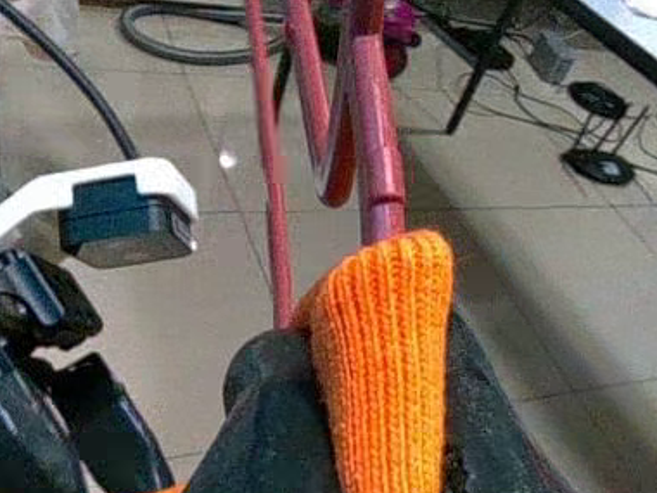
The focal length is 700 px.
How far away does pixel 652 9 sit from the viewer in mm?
903

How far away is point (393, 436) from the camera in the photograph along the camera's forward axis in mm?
62

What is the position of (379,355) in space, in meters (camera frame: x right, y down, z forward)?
(0.005, 0.010, 0.066)

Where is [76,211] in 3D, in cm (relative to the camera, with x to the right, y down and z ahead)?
(-8.5, -1.1, 23.1)

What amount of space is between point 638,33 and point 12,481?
0.87 meters

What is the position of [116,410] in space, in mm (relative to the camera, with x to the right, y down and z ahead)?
(-74, 58, 236)

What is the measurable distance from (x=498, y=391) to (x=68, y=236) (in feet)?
0.63

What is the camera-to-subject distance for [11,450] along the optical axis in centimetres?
19.0

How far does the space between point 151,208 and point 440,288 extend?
176 millimetres

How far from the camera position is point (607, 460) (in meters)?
1.14

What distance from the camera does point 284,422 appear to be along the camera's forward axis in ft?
0.22

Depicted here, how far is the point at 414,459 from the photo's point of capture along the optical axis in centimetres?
6.1

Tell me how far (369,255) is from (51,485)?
0.529ft

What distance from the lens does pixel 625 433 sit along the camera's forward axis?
1192 mm

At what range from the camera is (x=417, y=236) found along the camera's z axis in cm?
7.1

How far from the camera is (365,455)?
6.2 cm
